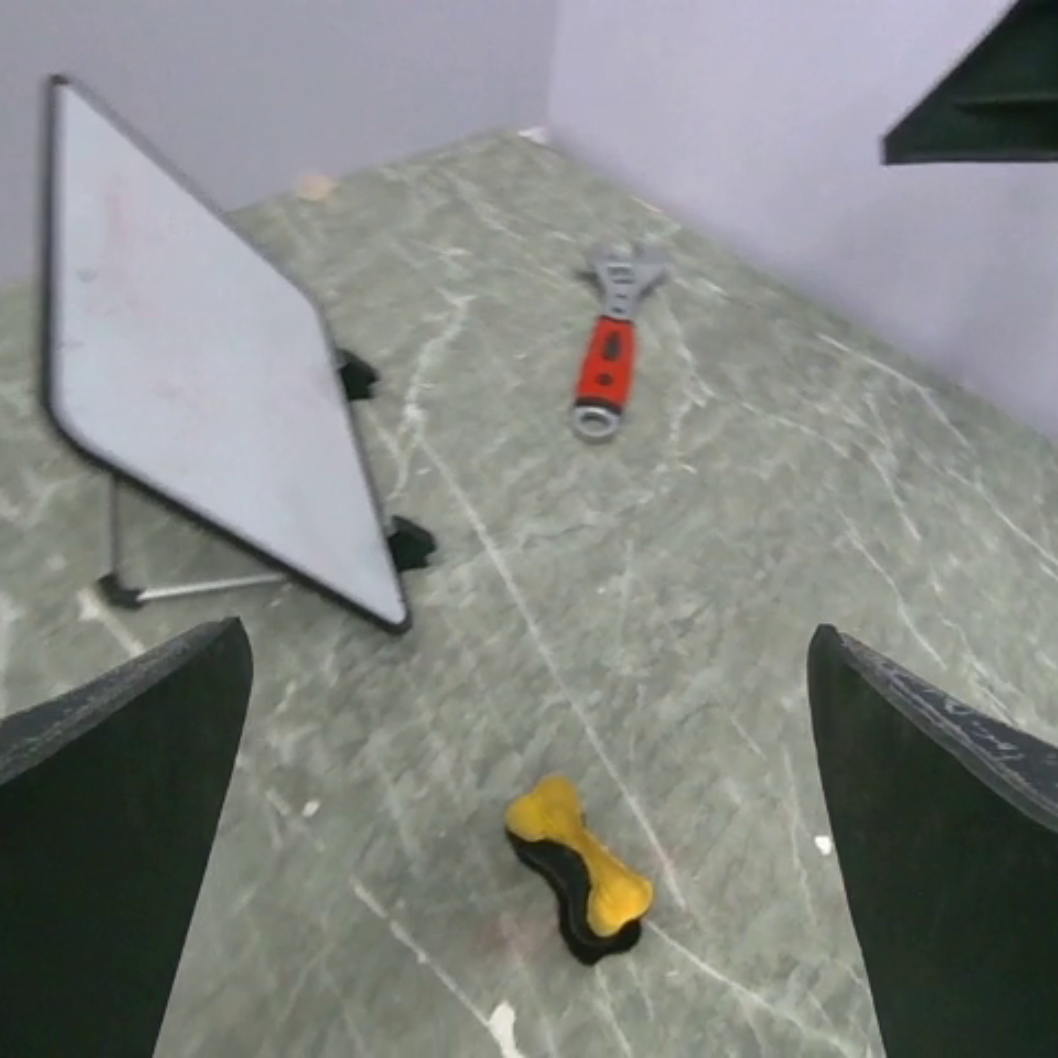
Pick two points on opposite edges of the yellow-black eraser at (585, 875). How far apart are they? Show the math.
Real size ≈ 7.9 cm
Opposite edges: (533, 788), (629, 948)
Apparent size = √((629 - 533)² + (948 - 788)²) = 187 px
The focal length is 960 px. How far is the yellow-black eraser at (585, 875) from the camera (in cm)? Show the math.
Distance = focal length × real size / apparent size = 960 × 7.9 / 187 = 40.6 cm
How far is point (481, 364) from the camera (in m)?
0.675
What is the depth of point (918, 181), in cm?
74.9
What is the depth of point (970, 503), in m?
0.660
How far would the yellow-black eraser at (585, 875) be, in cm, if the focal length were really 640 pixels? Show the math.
Distance = focal length × real size / apparent size = 640 × 7.9 / 187 = 27.0 cm
